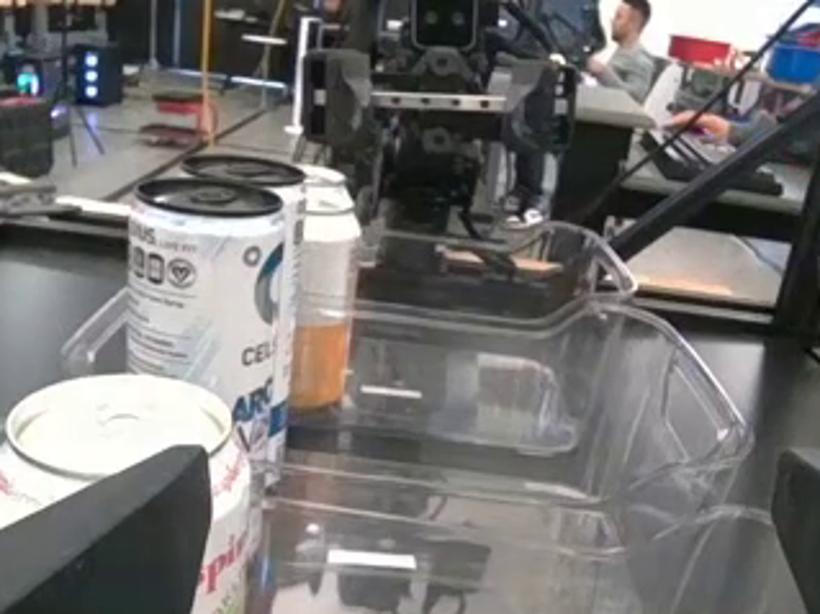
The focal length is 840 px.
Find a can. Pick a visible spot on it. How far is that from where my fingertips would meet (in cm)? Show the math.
Where the fingertips would meet: pixel (510, 484), depth: about 11.0 cm
Can: pixel (206, 224), depth: about 28.7 cm
Ahead = object depth - fingertip depth = 28.7 - 11.0 = 17.7 cm
Right of the fingertips: about -8.8 cm
Down from the fingertips: about -5.8 cm
Distance = sqrt(ahead^2 + right^2 + down^2) = sqrt(17.7^2 + (-8.8)^2 + (-5.8)^2) = 20.6 cm
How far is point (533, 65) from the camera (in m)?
0.542
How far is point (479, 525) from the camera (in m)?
0.395
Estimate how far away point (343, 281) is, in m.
0.479
